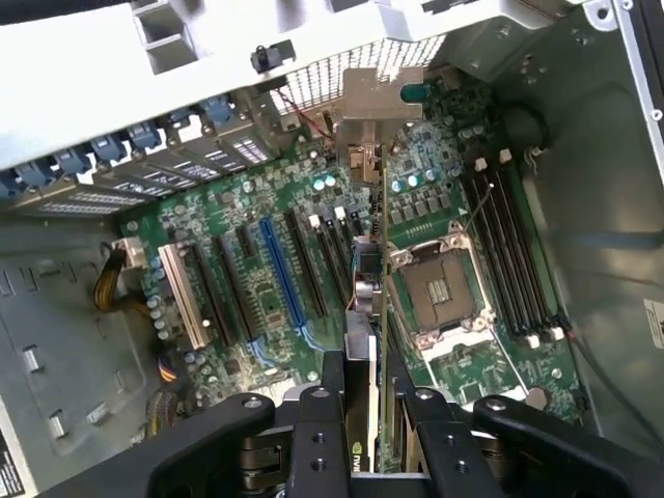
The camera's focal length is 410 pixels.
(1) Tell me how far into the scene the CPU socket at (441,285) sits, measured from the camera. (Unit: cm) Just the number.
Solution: 33
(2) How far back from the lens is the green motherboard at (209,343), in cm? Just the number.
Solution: 34
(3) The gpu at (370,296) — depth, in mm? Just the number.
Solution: 155
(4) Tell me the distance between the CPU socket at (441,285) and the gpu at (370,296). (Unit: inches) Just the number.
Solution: 8
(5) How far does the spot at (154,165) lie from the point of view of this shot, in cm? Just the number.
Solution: 24
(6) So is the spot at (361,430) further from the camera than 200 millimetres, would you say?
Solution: Nope.
